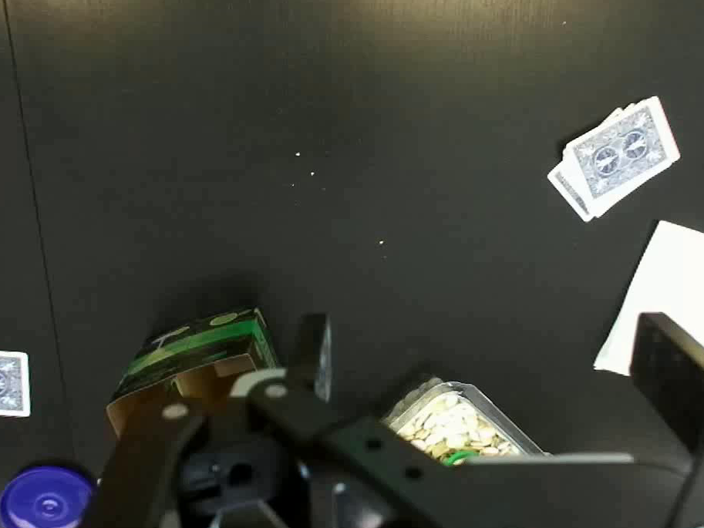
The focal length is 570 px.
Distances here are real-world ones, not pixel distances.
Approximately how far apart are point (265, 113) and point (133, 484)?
42.7 centimetres

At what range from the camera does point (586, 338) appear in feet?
1.852

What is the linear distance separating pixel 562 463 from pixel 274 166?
431mm

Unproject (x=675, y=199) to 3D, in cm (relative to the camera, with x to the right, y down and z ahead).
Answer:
(31.0, -6.2, 52.9)

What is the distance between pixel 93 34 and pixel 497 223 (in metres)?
0.375

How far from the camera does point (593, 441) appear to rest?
1.966 feet

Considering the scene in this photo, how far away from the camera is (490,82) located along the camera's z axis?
487mm

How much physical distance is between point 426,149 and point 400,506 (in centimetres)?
44.7

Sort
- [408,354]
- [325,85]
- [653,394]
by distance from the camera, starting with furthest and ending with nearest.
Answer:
[408,354], [325,85], [653,394]

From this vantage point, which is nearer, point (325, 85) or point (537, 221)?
point (325, 85)

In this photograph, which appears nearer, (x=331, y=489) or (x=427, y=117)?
(x=331, y=489)

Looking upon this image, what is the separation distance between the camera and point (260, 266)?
521 mm

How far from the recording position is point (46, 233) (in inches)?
19.66

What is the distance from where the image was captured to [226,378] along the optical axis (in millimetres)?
434

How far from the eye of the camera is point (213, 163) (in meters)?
0.492

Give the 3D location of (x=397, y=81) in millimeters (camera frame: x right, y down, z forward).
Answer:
(39, -156, 482)

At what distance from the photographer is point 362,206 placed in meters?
0.511

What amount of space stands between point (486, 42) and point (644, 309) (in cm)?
30.7

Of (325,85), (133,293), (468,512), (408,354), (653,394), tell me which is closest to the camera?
(468,512)

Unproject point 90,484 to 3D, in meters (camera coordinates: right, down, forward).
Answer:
(-0.256, 0.217, 0.567)

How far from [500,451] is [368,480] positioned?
0.502 m

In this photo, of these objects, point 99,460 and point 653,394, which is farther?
point 99,460

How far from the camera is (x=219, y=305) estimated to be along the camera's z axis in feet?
1.733
